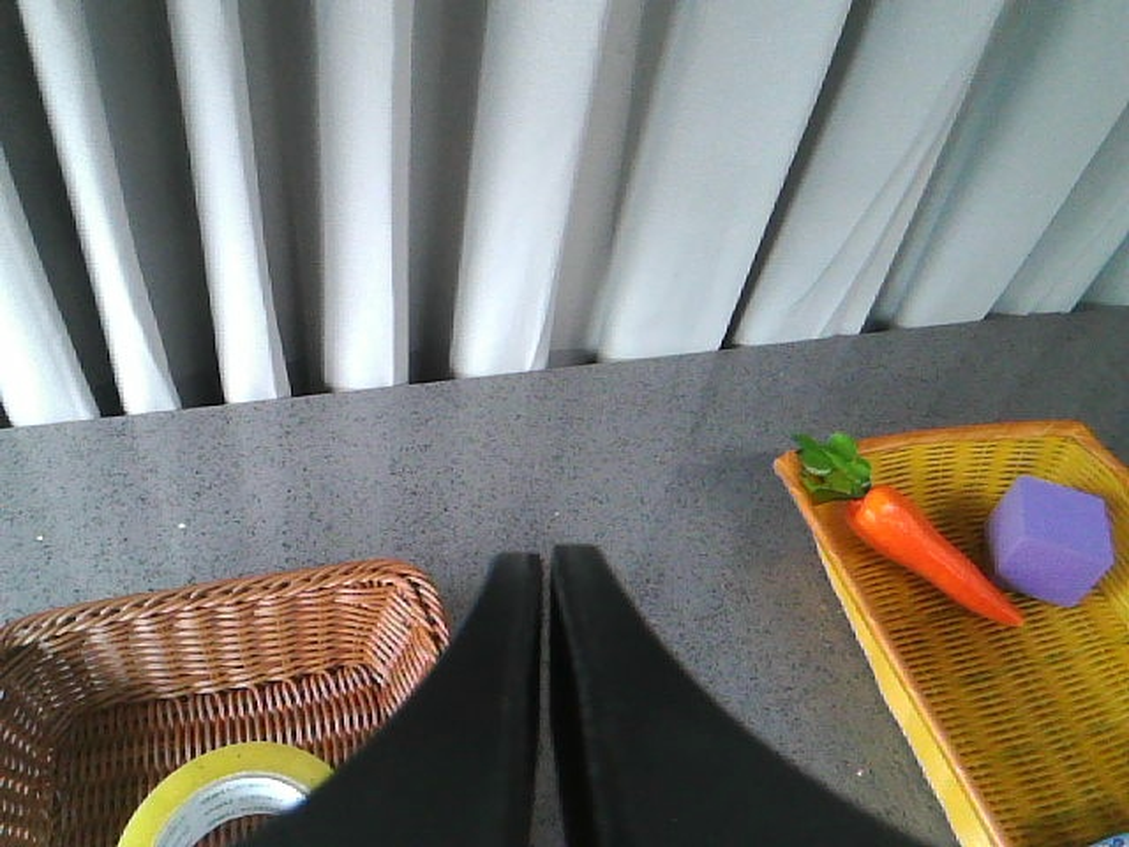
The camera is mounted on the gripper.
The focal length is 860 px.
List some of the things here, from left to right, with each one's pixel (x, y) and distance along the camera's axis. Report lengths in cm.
- brown wicker basket: [101, 701]; 48.5 cm
- white curtain: [203, 202]; 55.7 cm
- yellow tape roll: [216, 787]; 42.0 cm
- orange toy carrot: [884, 517]; 59.7 cm
- yellow tray: [1020, 736]; 54.8 cm
- purple block: [1048, 542]; 60.0 cm

